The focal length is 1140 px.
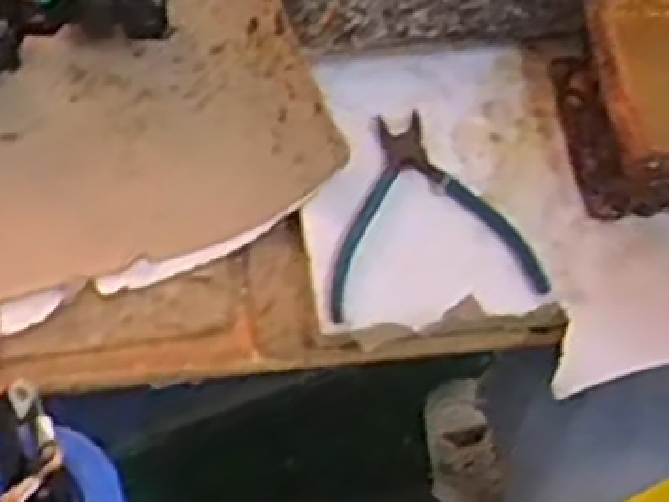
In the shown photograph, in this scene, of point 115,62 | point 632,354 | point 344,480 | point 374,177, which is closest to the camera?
point 632,354

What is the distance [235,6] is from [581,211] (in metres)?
0.27

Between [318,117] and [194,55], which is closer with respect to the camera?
[318,117]

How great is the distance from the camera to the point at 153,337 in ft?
2.31

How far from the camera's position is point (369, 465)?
1.44 m

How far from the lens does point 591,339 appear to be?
0.65 m

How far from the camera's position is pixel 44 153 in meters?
0.77

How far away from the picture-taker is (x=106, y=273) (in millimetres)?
733

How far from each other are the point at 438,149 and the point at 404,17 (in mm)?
112

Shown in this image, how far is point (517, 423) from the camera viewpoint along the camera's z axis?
0.74 meters

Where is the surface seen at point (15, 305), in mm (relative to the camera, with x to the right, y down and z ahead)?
(-192, 33, 707)

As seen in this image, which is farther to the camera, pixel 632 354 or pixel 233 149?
pixel 233 149

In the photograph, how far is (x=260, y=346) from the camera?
69.5 centimetres

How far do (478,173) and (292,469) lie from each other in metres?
0.81

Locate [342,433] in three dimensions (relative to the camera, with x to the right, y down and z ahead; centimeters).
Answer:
(1.1, 23.1, 145.5)

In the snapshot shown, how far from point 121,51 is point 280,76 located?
4.90 inches

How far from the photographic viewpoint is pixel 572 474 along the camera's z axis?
0.74 meters

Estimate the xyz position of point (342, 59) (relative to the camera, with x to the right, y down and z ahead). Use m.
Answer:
(0.006, -0.126, 0.752)

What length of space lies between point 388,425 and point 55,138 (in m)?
0.78

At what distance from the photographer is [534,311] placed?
672 mm

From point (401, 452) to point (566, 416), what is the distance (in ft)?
2.42

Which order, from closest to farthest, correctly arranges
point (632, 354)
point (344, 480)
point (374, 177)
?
point (632, 354), point (374, 177), point (344, 480)

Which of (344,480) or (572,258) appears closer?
(572,258)
